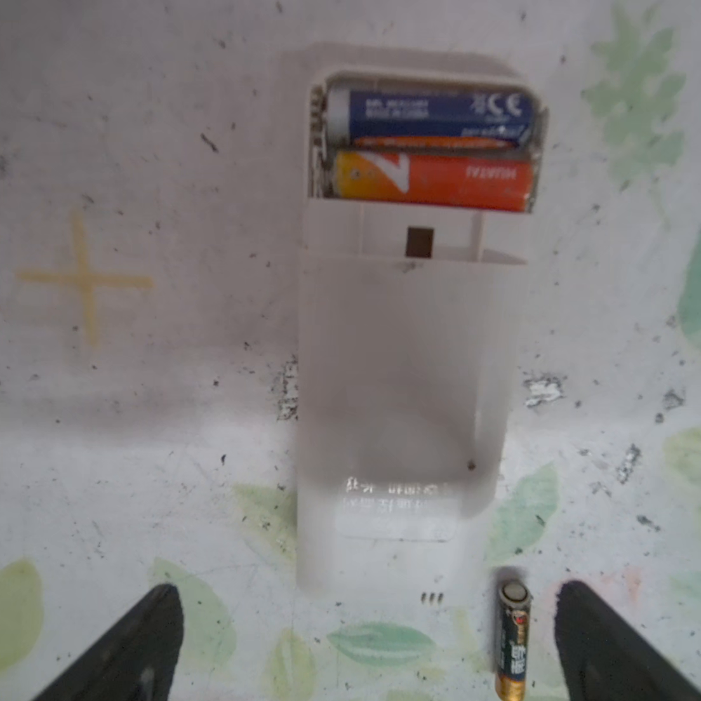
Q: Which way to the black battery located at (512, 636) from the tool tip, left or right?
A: right
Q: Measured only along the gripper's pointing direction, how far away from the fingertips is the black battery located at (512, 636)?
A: approx. 1.0 in
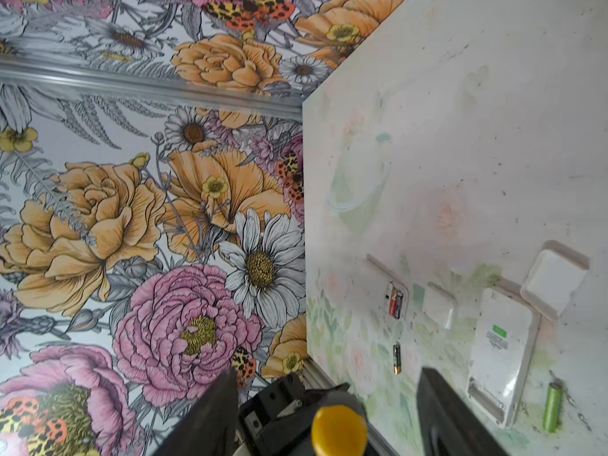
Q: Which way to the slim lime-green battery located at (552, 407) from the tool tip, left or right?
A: right
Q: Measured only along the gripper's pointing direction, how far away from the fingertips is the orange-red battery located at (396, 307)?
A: approx. 12.3 in
